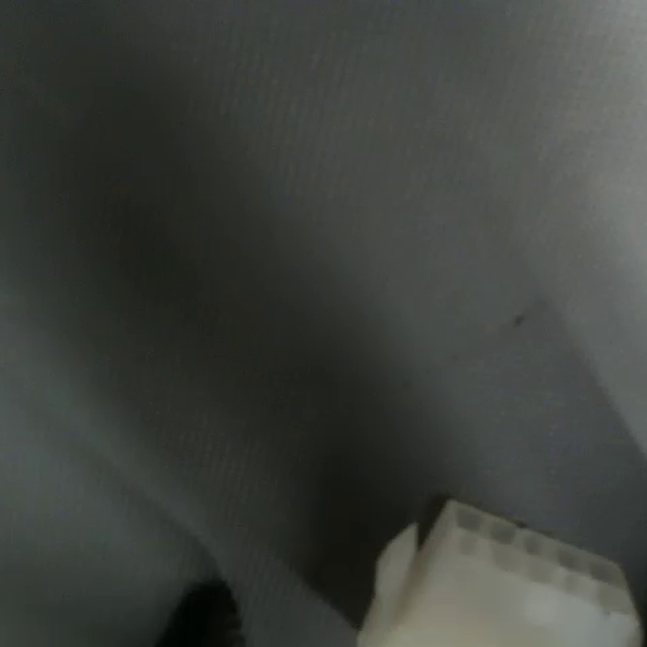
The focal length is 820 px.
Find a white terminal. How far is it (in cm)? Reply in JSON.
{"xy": [489, 582], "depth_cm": 8.9}
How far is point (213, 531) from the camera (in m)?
0.099
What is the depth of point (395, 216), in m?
0.082
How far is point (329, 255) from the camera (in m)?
0.084
